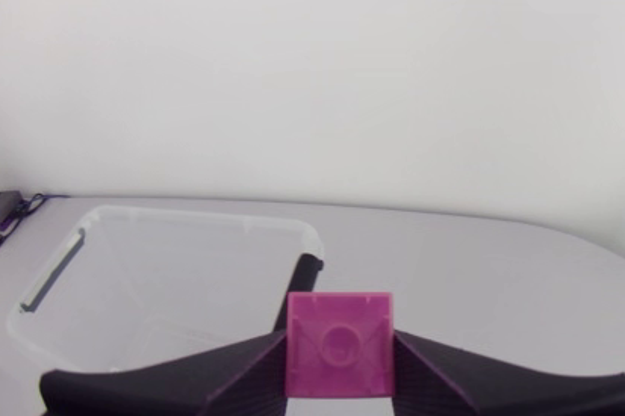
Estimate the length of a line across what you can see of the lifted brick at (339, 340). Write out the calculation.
Physical size ≈ 3.1 cm
Opposite edges: (339, 292), (339, 398)
Size in the image = 398 − 292 = 106 px
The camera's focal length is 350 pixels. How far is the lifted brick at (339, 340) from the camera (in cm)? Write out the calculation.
Depth = focal length × physical size ÷ size in the image = 350 × 3.1 ÷ 106 = 10.2 cm
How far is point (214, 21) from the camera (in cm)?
40.4
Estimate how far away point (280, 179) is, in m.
0.593
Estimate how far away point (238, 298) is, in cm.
35.8
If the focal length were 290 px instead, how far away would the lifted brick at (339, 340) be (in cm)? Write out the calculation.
Depth = focal length × physical size ÷ size in the image = 290 × 3.1 ÷ 106 = 8.5 cm
